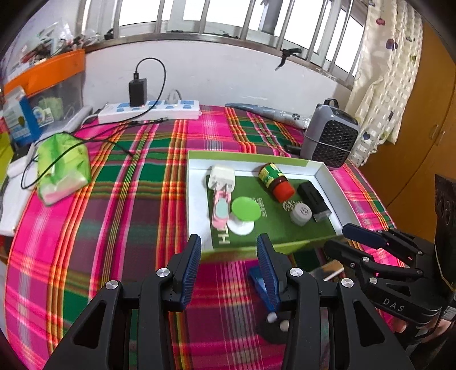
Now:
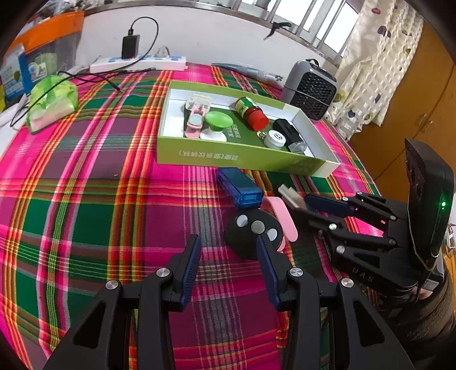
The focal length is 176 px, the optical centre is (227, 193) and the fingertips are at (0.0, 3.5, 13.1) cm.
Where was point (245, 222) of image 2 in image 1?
[274, 318]
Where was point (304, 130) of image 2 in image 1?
[328, 188]
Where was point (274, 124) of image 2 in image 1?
[298, 189]
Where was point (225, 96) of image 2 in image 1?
[248, 162]
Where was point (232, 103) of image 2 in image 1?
[256, 168]
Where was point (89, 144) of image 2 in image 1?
[112, 234]
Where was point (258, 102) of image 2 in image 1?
[282, 163]
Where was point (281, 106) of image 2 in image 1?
[304, 163]
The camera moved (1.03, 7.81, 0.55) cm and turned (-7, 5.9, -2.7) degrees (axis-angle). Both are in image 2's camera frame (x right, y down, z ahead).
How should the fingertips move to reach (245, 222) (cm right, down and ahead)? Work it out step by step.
Same point in image 1: (274, 318)
Lens distortion: too large to triangulate
Depth by eye ≈ 13.8 cm
Right of the camera = (x - centre x) · depth / focal length = (245 - 227) · 13.8 / 176 = 1.4 cm
Down from the camera = (y - centre y) · depth / focal length = (222 - 193) · 13.8 / 176 = 2.3 cm
From the fingertips = (right, down, depth) - fingertips = (1.4, 2.3, 13.8) - (0.0, 3.5, 13.1) = (1.4, -1.2, 0.7) cm
Between the fingers? maybe
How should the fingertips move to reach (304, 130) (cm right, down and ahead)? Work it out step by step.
Same point in image 1: (328, 188)
Lens distortion: too large to triangulate
Depth by eye ≈ 28.2 cm
Right of the camera ≈ 13.9 cm
Down from the camera ≈ -11.4 cm
From the fingertips = (right, down, depth) - fingertips = (13.9, -11.4, 28.2) - (0.0, 3.5, 13.1) = (13.9, -14.9, 15.1) cm
Between the fingers? no
